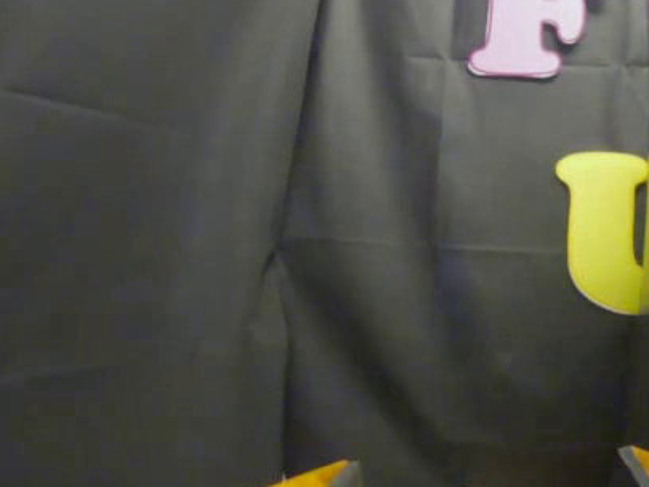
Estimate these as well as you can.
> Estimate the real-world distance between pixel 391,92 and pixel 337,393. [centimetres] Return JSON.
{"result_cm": 67.9}
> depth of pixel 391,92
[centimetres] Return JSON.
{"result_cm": 97.8}
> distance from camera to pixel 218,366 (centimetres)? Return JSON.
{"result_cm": 85.9}
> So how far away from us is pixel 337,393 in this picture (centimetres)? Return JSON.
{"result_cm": 96.2}
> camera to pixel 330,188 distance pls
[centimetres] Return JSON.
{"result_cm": 97.6}
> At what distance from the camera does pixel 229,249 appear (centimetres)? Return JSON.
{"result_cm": 89.8}
